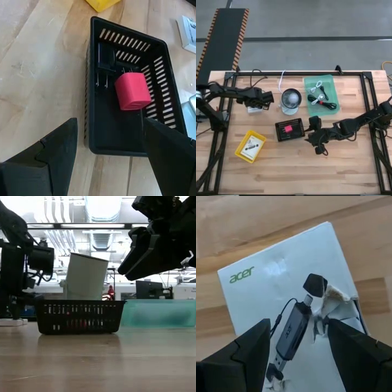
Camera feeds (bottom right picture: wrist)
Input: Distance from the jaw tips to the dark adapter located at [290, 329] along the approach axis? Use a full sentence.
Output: The approach-axis offset between the TCP and the dark adapter located at [290, 329] is 0.014 m.
